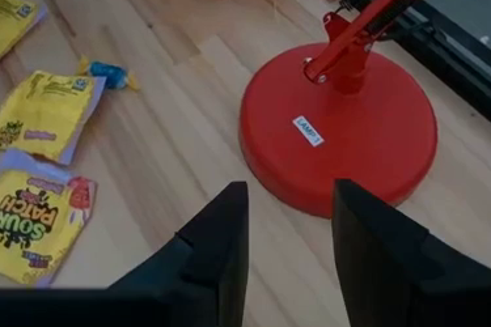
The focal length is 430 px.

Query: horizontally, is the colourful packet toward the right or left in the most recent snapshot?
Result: left
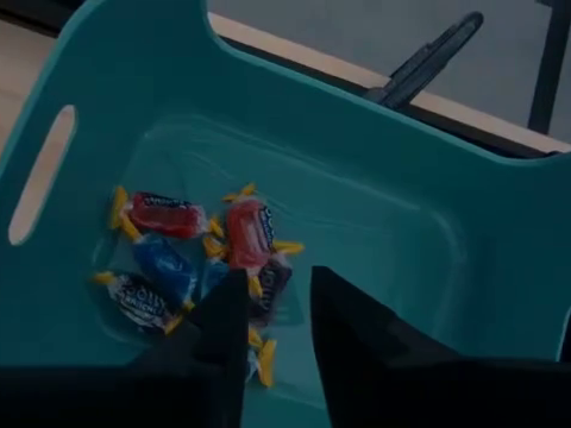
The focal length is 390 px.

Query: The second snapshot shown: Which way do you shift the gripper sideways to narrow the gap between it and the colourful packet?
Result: left
